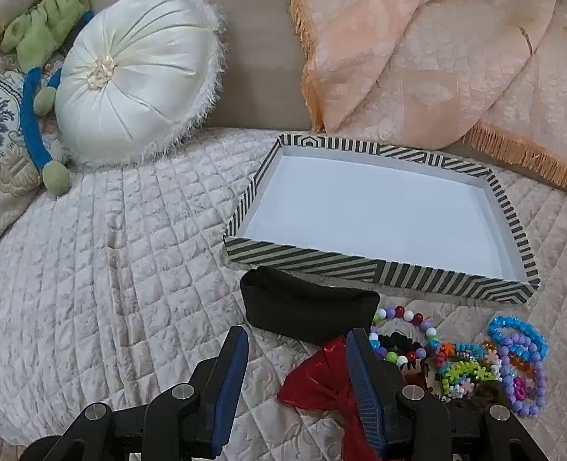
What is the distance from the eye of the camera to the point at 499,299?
24.4 centimetres

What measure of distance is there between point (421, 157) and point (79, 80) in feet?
2.090

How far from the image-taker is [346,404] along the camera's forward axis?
168mm

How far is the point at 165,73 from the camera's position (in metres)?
0.423

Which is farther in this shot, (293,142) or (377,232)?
(293,142)

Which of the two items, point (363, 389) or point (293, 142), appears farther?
point (293, 142)

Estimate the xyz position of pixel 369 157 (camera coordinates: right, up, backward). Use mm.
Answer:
(125, 110, -424)

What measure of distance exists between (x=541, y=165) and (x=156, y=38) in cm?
73.0

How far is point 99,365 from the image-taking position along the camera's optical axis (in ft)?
0.714

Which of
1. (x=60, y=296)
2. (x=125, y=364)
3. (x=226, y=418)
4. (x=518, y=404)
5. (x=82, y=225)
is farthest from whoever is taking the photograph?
(x=82, y=225)

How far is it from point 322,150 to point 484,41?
1.175 ft

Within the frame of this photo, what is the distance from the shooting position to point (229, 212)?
37.4 cm

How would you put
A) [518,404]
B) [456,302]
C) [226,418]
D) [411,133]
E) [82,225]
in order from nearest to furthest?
[226,418] < [518,404] < [456,302] < [82,225] < [411,133]

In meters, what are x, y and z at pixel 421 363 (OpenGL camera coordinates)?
(0.107, -0.100, -0.197)

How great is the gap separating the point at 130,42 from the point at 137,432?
57.7 centimetres

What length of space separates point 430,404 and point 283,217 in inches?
11.67

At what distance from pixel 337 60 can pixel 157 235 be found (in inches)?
14.77

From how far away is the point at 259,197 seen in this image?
37.0 cm

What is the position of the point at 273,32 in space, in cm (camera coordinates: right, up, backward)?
(-2.3, 37.7, -48.2)

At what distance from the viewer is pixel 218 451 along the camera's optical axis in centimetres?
6.1

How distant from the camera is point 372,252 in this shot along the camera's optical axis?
0.304 meters

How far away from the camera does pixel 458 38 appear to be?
0.369 meters
